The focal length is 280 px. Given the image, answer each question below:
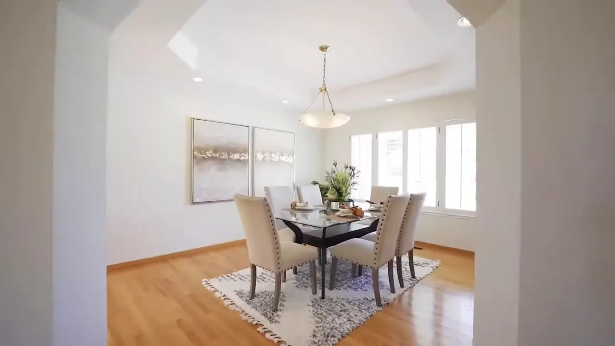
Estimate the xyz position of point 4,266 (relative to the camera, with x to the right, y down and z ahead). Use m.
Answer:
(-0.92, 0.28, 0.84)

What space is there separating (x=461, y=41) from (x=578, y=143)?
8.28ft

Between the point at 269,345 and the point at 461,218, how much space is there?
11.4 feet

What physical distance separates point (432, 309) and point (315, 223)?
1.31 meters

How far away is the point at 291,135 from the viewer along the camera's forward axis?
547 centimetres

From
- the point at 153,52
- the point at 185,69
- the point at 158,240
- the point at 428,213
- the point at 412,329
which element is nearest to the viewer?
the point at 412,329

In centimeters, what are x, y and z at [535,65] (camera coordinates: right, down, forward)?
(65, -31, 79)

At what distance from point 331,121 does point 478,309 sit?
266 centimetres

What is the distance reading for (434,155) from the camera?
14.8 ft

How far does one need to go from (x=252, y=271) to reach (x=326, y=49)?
2.54 m

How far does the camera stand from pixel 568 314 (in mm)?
729

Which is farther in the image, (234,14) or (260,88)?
(260,88)

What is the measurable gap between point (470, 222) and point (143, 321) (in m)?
4.23

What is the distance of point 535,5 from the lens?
2.61 feet

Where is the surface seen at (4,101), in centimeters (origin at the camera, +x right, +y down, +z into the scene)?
(-91, -22, 83)

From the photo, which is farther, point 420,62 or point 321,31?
point 420,62

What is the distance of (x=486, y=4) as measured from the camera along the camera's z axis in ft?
3.08

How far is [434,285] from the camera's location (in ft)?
9.96

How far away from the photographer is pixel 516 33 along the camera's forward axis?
2.77 ft

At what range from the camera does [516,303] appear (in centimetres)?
85

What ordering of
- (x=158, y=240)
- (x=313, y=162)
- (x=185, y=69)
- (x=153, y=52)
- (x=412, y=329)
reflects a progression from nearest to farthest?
(x=412, y=329) < (x=153, y=52) < (x=185, y=69) < (x=158, y=240) < (x=313, y=162)

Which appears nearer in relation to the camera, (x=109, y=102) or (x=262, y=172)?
(x=109, y=102)

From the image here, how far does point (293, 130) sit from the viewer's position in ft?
18.1
